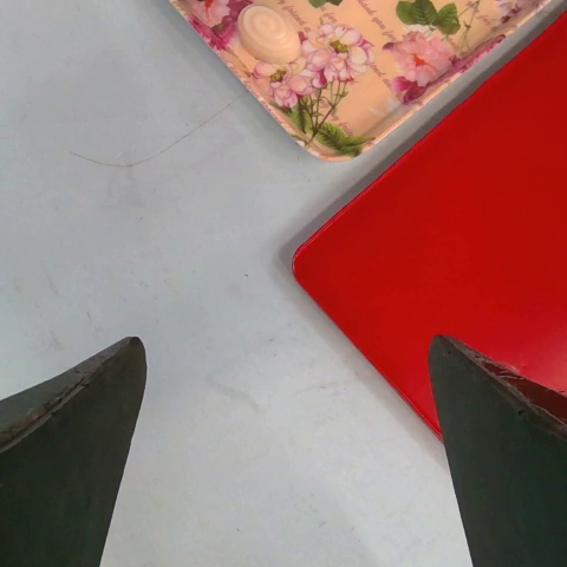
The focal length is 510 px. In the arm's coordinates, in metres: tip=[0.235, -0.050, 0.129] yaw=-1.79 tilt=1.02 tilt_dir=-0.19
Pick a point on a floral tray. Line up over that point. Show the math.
Floral tray: pixel (389, 50)
Spot straight below the gripper: (301, 348)
Error right in the picture ~ 0.052 m
Error up in the picture ~ 0.166 m
Picture right, in the arm's axes = (cos(yaw), sin(yaw)) = (cos(-1.79), sin(-1.79)) = (-0.217, -0.976)
Picture up, in the arm's axes = (-sin(yaw), cos(yaw)) = (0.976, -0.217)
Move = error right * picture right + error up * picture up = 0.052 * (-0.217, -0.976) + 0.166 * (0.976, -0.217) = (0.151, -0.087) m
Target = tip + move = (0.235, -0.050) + (0.151, -0.087) = (0.386, -0.137) m
Distance to move = sqrt(0.151**2 + (-0.087)**2) = 0.174 m
Lined up to begin with (within 0.02 m)? 0.174 >= 0.02, so no
